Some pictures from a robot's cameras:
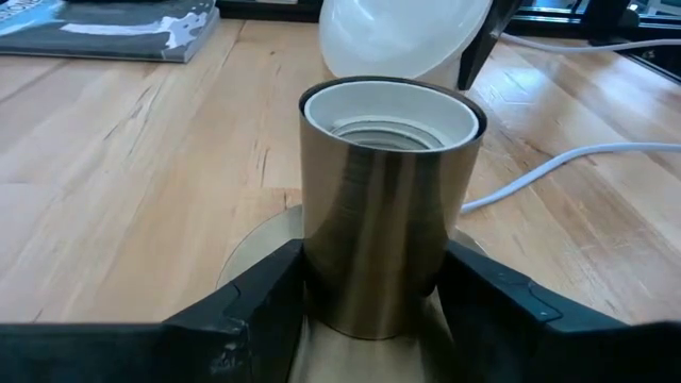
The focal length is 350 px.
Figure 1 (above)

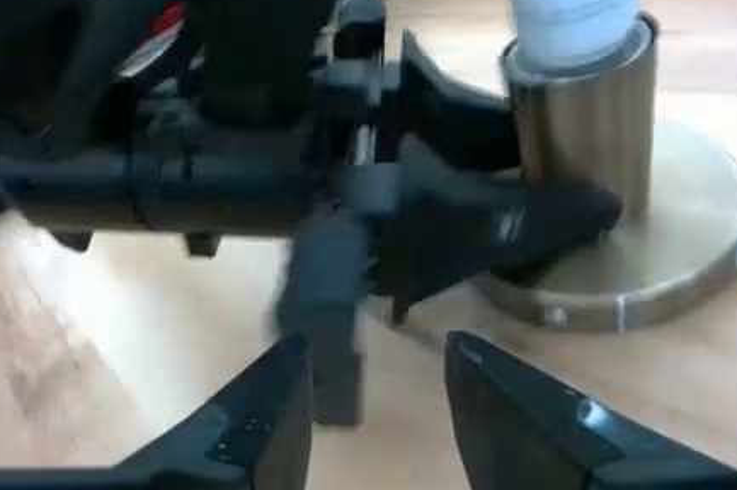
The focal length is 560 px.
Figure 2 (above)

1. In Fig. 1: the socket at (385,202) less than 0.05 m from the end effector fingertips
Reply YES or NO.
YES
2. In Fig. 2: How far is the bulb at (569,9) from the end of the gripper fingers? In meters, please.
0.101 m
